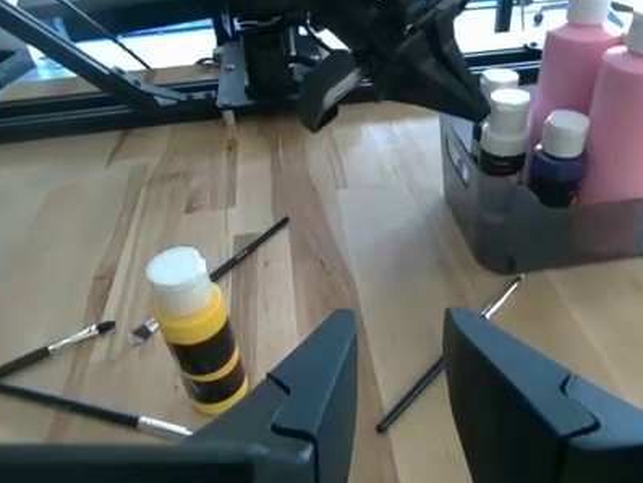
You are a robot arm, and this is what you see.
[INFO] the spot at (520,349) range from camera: 8.2 centimetres
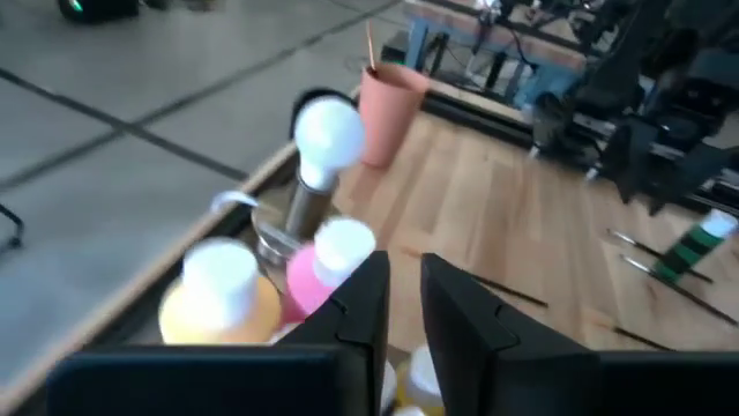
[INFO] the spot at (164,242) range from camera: 138.2 centimetres
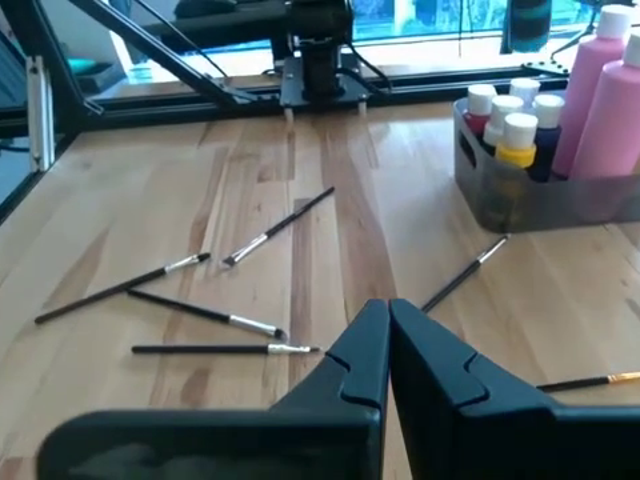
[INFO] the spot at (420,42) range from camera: 335.6 centimetres
